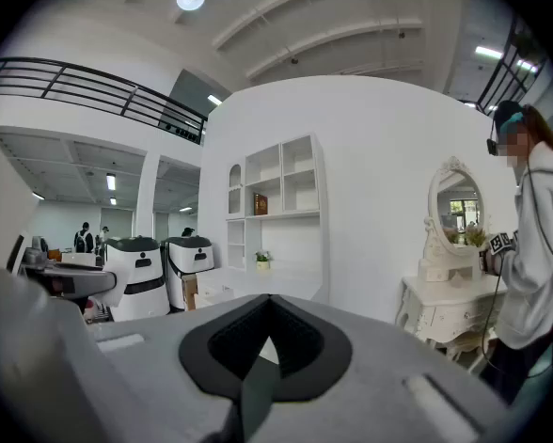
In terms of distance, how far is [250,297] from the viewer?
0.098m

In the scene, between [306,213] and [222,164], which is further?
[222,164]

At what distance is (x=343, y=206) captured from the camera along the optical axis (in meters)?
1.093

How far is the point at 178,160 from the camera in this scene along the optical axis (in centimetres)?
200.3

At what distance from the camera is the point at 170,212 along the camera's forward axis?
6.276 metres

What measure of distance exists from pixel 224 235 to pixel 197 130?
2.346 metres

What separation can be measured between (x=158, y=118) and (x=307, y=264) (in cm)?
337.1

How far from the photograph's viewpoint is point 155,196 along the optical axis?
397.3 centimetres

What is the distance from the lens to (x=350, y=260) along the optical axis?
3.401ft

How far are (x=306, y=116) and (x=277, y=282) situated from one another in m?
1.608

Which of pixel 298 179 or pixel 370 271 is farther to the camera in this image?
pixel 298 179

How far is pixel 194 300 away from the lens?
1.173 metres

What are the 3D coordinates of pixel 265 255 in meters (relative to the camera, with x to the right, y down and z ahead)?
(-0.103, 0.323, 1.329)

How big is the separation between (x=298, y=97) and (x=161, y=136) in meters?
2.130

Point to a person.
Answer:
[536, 242]

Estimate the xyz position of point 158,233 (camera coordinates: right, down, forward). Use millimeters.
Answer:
(-6023, 587, 6006)

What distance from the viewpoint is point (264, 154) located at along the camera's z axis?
1.338 metres

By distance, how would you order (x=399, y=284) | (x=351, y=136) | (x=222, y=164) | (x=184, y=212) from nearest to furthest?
1. (x=399, y=284)
2. (x=351, y=136)
3. (x=222, y=164)
4. (x=184, y=212)
